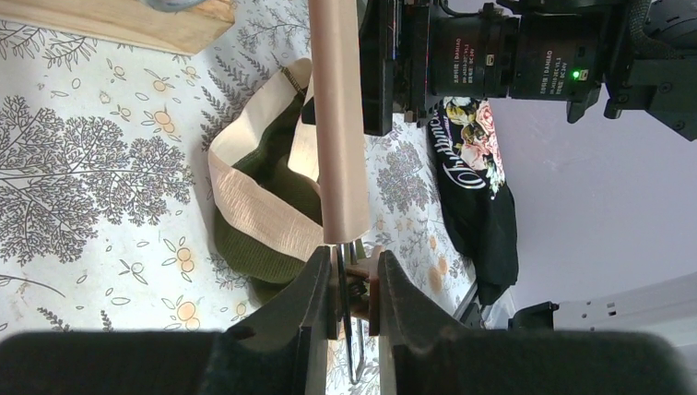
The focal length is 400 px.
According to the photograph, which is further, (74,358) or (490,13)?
(490,13)

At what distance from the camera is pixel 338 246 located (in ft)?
0.424

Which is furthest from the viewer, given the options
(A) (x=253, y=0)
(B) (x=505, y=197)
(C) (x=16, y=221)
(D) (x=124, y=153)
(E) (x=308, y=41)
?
(B) (x=505, y=197)

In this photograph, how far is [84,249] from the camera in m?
0.220

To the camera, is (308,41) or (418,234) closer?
(308,41)

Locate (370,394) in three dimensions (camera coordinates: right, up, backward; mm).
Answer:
(21, -191, -379)

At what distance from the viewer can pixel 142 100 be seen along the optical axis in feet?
0.888

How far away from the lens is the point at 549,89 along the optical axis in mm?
260

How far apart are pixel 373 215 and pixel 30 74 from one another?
0.332 metres

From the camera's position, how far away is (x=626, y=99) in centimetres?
23.5

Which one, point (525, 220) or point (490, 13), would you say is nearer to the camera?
point (490, 13)

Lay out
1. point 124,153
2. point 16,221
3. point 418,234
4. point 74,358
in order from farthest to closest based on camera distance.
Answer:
point 418,234
point 124,153
point 16,221
point 74,358

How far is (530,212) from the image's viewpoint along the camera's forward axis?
0.758 meters

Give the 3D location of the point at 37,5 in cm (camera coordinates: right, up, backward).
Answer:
(-16.7, 10.3, -21.9)

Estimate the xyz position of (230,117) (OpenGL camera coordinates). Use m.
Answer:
(-0.097, 0.065, -0.329)

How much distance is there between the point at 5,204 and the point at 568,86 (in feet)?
1.071

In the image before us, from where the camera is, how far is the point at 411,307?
0.088 meters

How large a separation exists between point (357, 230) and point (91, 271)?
171 millimetres

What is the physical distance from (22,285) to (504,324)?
2.384ft

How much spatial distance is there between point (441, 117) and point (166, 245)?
518mm

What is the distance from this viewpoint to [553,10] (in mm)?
234

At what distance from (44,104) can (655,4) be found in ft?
1.238

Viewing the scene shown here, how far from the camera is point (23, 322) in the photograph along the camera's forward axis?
19.2 cm
